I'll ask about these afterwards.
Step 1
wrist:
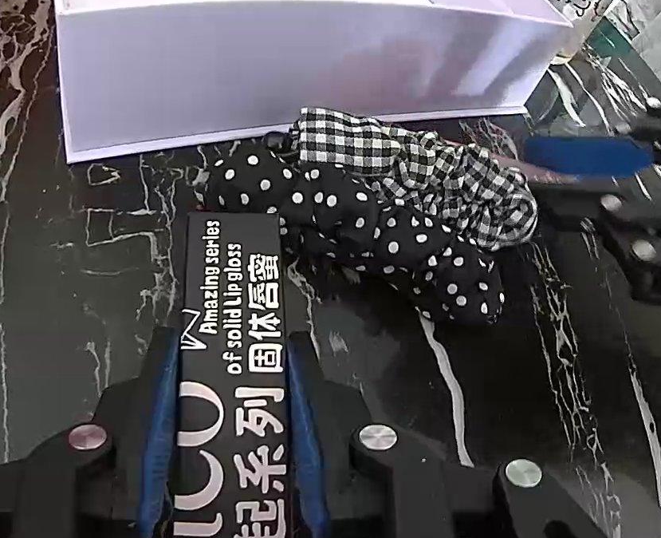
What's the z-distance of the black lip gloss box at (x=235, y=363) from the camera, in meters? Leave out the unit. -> 0.110
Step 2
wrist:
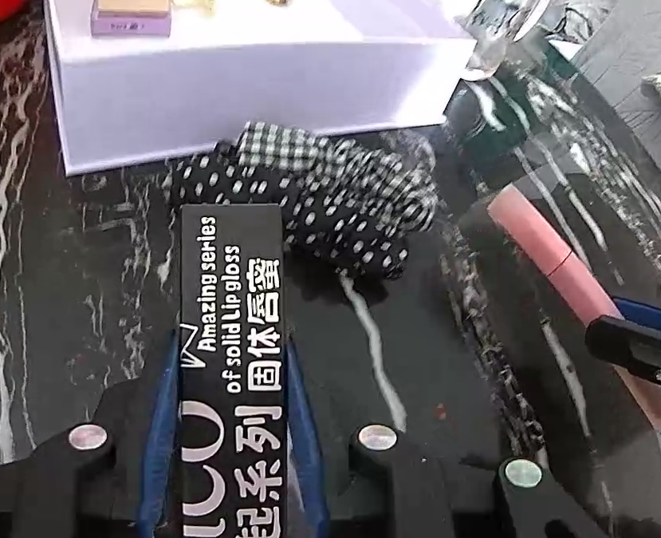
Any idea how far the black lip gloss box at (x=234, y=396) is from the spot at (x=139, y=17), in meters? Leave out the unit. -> 0.240
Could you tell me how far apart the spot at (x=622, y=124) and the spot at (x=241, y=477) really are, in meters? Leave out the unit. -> 0.474
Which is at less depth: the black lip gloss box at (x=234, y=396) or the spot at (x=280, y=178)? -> black lip gloss box at (x=234, y=396)
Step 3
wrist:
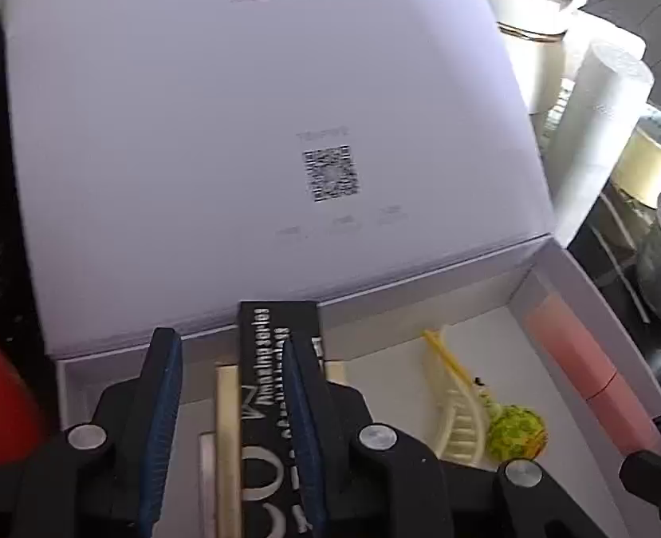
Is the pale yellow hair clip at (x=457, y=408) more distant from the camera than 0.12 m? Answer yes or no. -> Yes.
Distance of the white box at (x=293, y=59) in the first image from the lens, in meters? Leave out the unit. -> 0.148
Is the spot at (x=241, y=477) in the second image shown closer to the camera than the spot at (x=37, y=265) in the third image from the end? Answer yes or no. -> Yes.
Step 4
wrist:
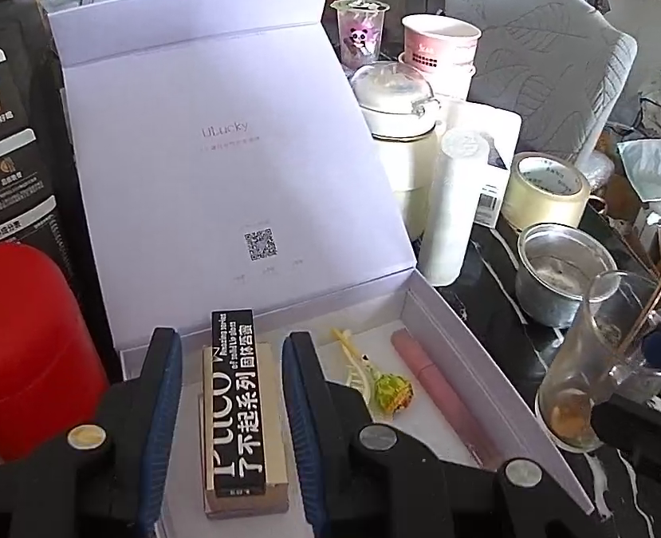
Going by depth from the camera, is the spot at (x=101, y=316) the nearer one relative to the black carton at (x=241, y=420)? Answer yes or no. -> No.
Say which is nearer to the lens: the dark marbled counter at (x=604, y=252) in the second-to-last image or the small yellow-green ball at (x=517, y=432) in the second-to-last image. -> small yellow-green ball
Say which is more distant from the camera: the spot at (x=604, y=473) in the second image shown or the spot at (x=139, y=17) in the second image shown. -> spot at (x=139, y=17) in the second image shown
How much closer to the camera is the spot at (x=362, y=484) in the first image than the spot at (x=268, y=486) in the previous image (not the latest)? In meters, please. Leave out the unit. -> 0.039
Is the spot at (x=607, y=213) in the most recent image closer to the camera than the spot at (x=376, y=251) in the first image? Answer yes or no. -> No.
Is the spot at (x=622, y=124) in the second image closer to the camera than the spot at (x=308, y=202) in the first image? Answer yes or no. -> No.
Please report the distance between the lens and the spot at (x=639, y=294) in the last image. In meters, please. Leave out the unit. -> 0.298
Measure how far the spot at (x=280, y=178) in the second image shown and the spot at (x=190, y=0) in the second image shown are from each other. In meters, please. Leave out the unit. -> 0.184
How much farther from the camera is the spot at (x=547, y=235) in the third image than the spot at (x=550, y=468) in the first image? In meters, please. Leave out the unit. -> 0.074
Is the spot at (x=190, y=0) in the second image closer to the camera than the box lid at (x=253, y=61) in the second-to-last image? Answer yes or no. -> No.
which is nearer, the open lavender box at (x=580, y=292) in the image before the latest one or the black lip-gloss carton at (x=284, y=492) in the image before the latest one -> black lip-gloss carton
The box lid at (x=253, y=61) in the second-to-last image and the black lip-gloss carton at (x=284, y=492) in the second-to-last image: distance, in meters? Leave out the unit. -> 0.146
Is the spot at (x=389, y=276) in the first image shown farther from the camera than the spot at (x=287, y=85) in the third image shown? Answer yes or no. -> No.
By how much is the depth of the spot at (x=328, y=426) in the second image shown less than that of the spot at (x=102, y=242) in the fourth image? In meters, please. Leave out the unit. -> 0.208
